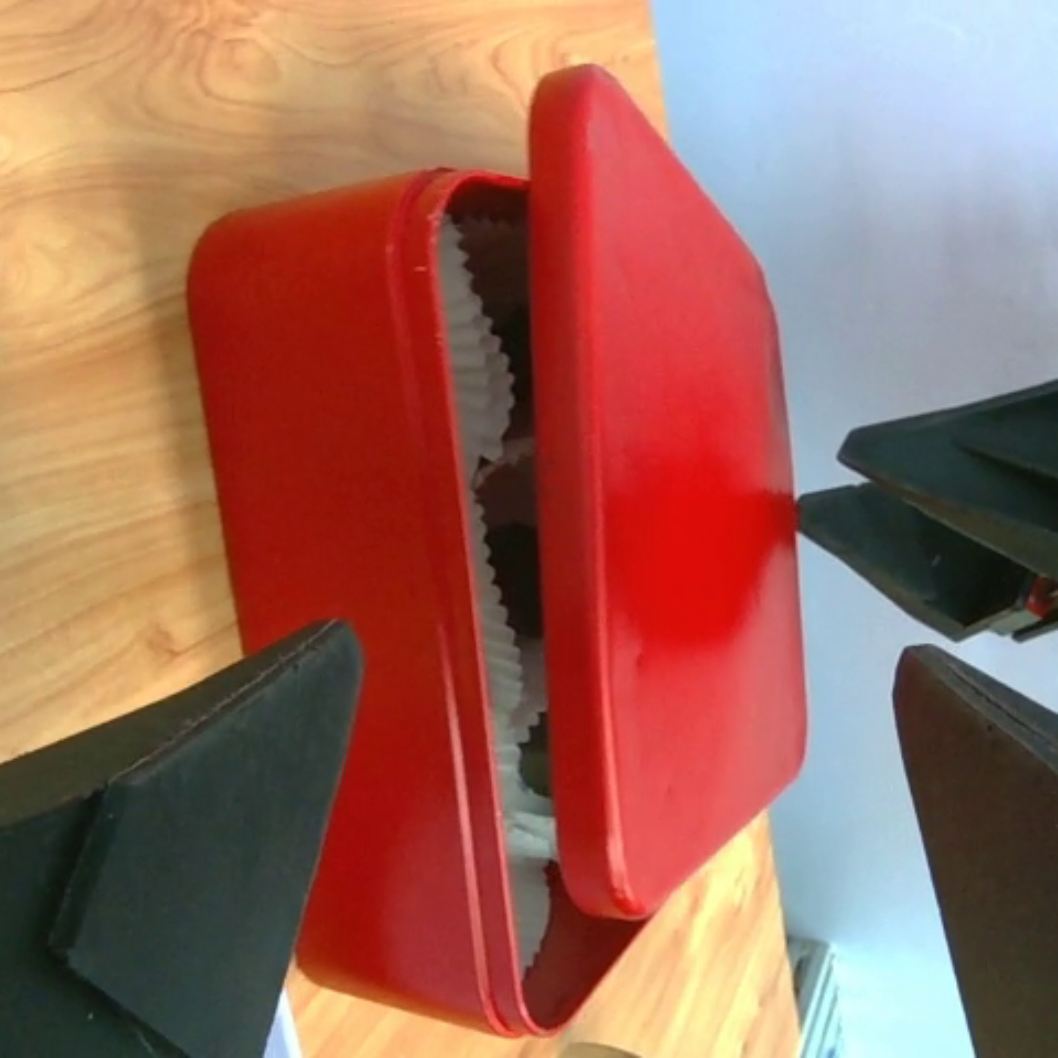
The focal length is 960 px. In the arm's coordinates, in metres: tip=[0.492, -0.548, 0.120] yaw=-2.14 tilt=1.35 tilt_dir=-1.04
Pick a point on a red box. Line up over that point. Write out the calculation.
Red box: pixel (666, 508)
Spot straight below the gripper: (196, 660)
Gap right in the image ≈ 0.064 m
Gap up in the image ≈ 0.039 m
Image right, in the arm's axes = (cos(yaw), sin(yaw)) = (cos(-2.14), sin(-2.14)) = (-0.539, -0.842)
Image up, in the arm's axes = (-sin(yaw), cos(yaw)) = (0.842, -0.539)
Move = gap right × image right + gap up × image up = 0.064 × (-0.539, -0.842) + 0.039 × (0.842, -0.539) = (-0.002, -0.075) m
Goal = tip + move = (0.492, -0.548) + (-0.002, -0.075) = (0.490, -0.623) m
Length of the move = √((-0.002)² + (-0.075)²) = 0.075 m
Already lined up (within 0.02 m)? 0.075 ≥ 0.02, so no
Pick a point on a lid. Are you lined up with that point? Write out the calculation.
Lid: pixel (660, 395)
Spot straight below the gripper: (196, 660)
Gap right in the image ≈ 0.058 m
Gap up in the image ≈ 0.064 m
Image right, in the arm's axes = (cos(yaw), sin(yaw)) = (cos(-2.14), sin(-2.14)) = (-0.539, -0.842)
Image up, in the arm's axes = (-sin(yaw), cos(yaw)) = (0.842, -0.539)
Move = gap right × image right + gap up × image up = 0.058 × (-0.539, -0.842) + 0.064 × (0.842, -0.539) = (0.023, -0.083) m
Goal = tip + move = (0.492, -0.548) + (0.023, -0.083) = (0.515, -0.631) m
Length of the move = √(0.023² + (-0.083)²) = 0.086 m
Lined up (within 0.02 m)? 0.086 ≥ 0.02, so no
